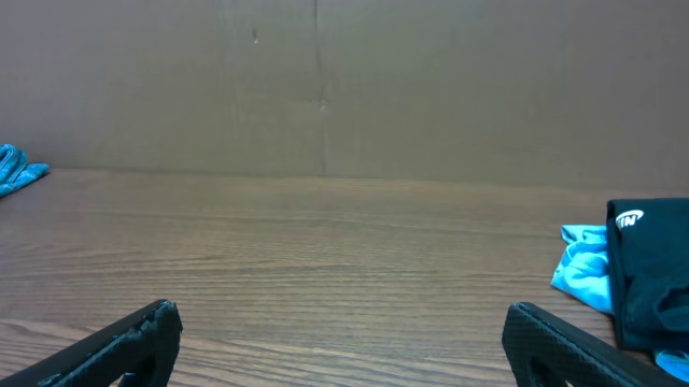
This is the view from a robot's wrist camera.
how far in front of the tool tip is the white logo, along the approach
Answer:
239 mm
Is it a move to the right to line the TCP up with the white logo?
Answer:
yes
